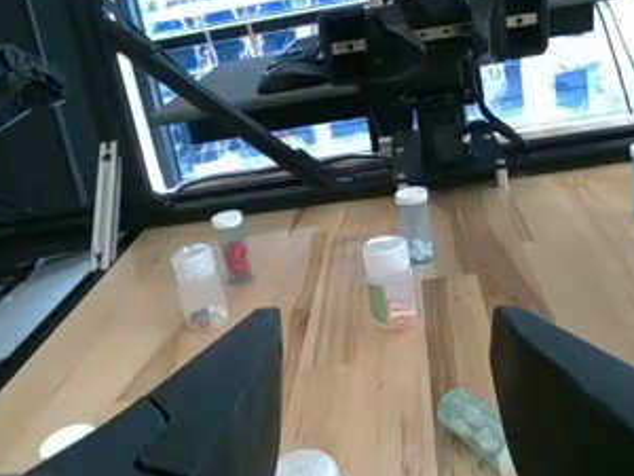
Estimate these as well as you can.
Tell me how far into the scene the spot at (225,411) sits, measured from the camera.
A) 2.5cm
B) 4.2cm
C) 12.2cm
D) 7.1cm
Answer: D) 7.1cm
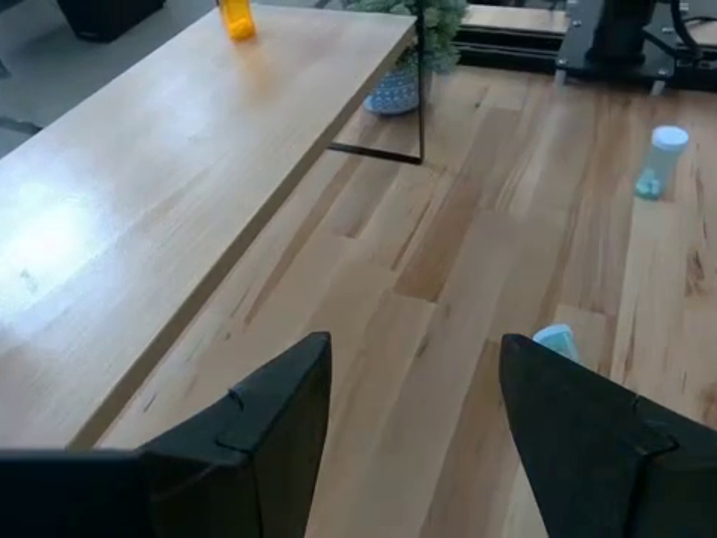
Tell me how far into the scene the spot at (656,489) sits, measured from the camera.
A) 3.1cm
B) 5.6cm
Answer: B) 5.6cm
